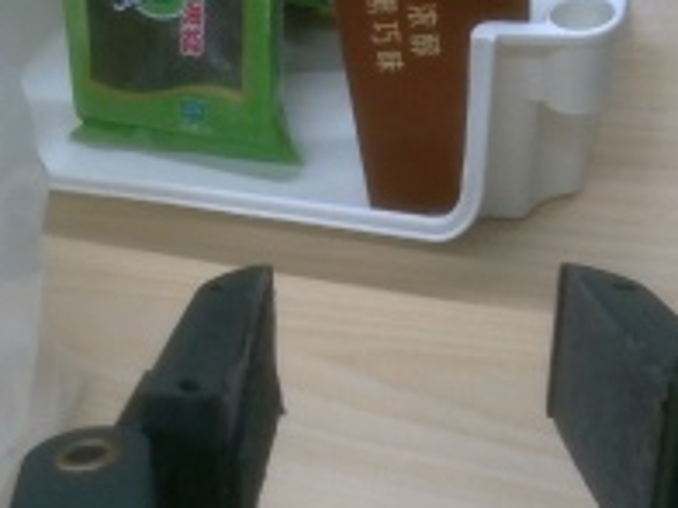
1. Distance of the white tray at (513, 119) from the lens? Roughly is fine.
21 centimetres from the camera.
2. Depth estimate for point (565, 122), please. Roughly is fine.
About 22 centimetres from the camera.
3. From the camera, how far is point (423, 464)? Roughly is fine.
It's 20 centimetres away.
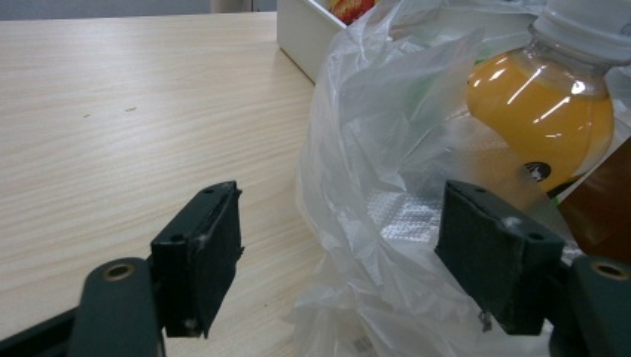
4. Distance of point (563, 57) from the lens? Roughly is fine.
10 centimetres from the camera.
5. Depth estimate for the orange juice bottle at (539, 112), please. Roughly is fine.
About 11 centimetres from the camera.
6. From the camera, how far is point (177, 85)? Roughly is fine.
It's 32 centimetres away.
